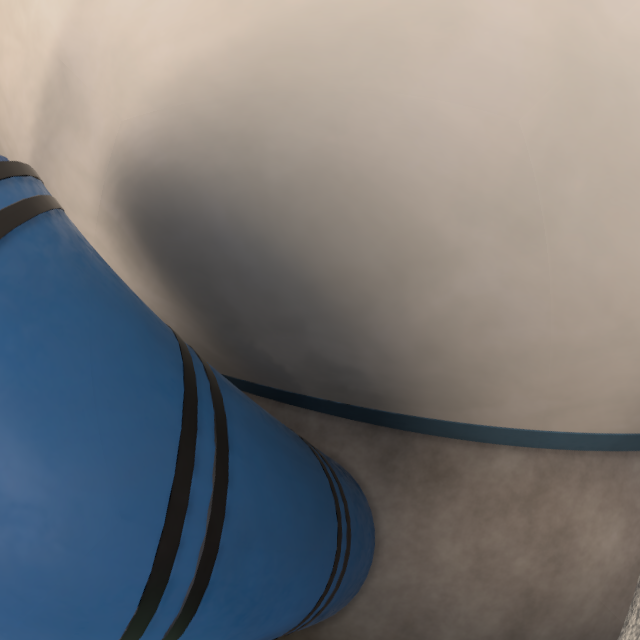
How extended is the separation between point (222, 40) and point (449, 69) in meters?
0.335

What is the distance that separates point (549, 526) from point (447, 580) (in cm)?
45.8

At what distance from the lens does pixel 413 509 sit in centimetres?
103.2

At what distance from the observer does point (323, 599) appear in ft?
2.000

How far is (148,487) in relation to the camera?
0.300 metres

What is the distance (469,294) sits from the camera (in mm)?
525

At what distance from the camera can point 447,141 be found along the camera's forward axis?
32.4cm

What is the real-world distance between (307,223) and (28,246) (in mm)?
485

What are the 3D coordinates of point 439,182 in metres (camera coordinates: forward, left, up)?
(0.380, -0.178, 0.205)

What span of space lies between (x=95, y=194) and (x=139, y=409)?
873 mm

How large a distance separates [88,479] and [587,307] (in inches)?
32.45

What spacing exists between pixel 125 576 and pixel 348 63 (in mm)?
729

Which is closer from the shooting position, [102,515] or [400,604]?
[102,515]

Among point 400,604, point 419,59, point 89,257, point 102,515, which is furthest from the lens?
point 400,604

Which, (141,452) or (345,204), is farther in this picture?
(345,204)

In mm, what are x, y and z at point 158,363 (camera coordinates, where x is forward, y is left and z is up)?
(439, 271, -73)

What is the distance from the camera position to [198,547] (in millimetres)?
328

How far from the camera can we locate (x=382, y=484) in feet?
3.839

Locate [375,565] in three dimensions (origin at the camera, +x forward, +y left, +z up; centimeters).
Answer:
(91.8, -23.3, -103.1)

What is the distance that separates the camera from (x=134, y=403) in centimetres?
34.0

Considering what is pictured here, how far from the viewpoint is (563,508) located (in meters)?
0.712

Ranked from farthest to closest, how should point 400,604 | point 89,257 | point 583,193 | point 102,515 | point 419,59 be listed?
1. point 400,604
2. point 89,257
3. point 583,193
4. point 419,59
5. point 102,515

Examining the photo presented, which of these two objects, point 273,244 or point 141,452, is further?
point 273,244
